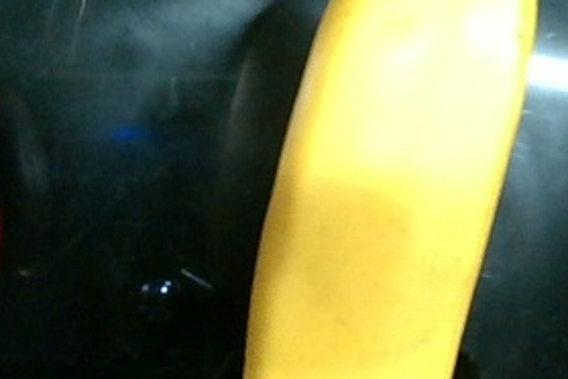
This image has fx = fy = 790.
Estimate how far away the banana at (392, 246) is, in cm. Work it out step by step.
Real size: about 3.3 cm
Edge pixels: (267, 220), (478, 264)
Apparent size = sqrt((478 - 267)^2 + (264 - 220)^2) = 216 px
Distance from the camera = focal length * real size / apparent size = 790 * 3.3 / 216 = 12.1 cm
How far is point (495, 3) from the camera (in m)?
0.117
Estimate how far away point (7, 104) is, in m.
0.166
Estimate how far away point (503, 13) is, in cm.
11.8
